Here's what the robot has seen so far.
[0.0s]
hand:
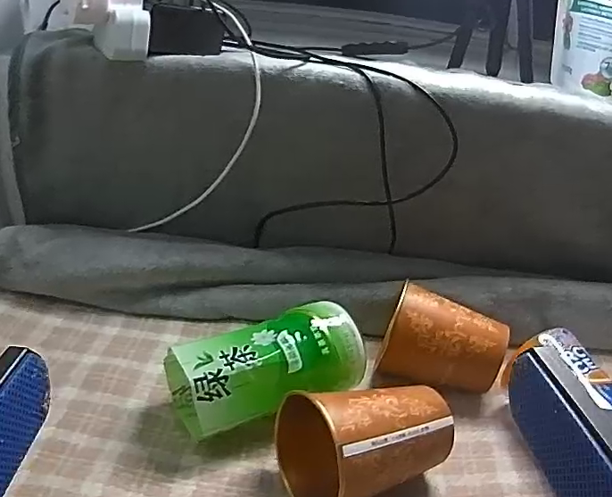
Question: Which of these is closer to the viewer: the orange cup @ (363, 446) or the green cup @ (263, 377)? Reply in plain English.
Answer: The orange cup.

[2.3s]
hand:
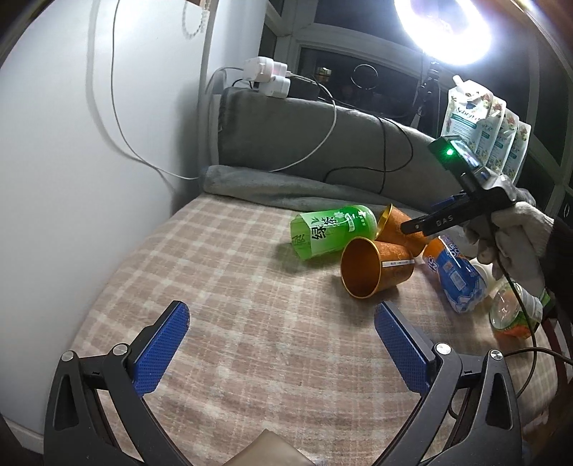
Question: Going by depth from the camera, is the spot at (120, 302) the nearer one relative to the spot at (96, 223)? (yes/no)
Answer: yes

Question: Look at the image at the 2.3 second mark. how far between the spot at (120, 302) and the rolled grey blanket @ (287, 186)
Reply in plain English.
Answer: Close to 0.311 m.

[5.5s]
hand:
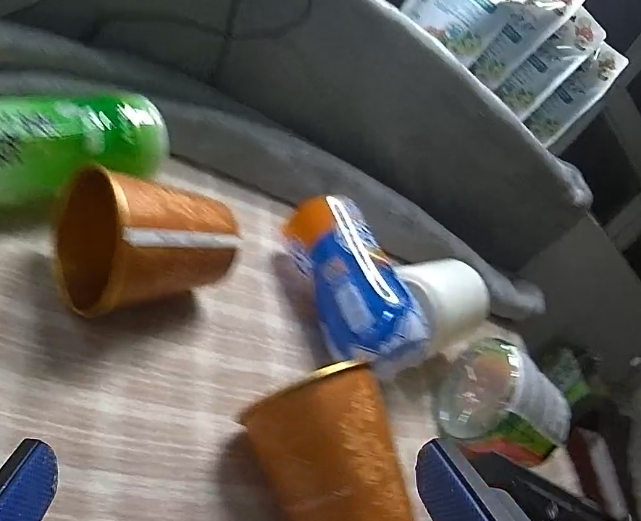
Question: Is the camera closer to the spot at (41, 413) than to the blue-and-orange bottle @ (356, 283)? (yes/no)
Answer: yes

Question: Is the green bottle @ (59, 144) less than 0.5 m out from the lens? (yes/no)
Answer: yes

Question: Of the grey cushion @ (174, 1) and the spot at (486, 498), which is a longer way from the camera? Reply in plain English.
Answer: The grey cushion @ (174, 1) is more distant.

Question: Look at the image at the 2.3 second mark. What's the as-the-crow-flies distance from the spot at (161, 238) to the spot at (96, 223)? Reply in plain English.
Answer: Looks like 0.101 m.

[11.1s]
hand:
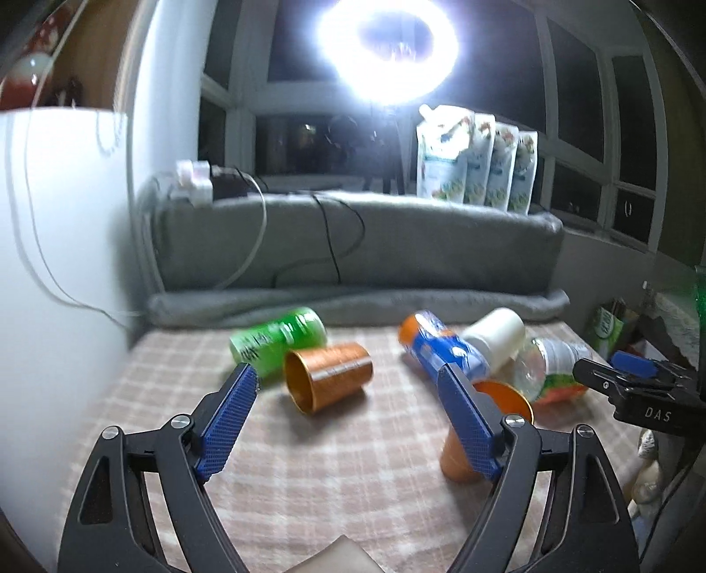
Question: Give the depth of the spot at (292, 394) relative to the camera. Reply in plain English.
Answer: It's roughly 0.291 m from the lens.

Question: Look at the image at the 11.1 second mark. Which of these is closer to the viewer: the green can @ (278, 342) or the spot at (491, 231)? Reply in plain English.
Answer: The green can @ (278, 342) is the nearer one.

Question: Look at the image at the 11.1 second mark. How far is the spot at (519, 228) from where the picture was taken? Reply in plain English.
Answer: The depth is 0.437 m.

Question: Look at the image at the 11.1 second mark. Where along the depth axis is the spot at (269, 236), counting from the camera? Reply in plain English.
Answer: Close to 0.410 m.

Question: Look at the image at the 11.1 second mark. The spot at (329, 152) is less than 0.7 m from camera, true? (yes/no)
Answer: no

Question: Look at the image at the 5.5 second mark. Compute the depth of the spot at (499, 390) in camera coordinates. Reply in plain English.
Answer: Looks like 0.291 m.

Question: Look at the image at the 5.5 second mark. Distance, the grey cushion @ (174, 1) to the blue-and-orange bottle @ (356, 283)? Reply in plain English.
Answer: Just about 0.254 m.

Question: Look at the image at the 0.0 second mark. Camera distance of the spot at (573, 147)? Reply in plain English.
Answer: Close to 0.404 m.

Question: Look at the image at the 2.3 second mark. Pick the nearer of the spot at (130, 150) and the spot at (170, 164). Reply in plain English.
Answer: Pretty sure it's the spot at (130, 150).

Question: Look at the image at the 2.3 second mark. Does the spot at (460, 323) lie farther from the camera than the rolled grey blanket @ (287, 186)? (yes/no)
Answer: no

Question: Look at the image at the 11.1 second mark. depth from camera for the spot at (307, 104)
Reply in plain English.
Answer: 0.912 m from the camera.

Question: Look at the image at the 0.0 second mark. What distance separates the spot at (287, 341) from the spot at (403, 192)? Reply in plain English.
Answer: I'd say 0.166 m.

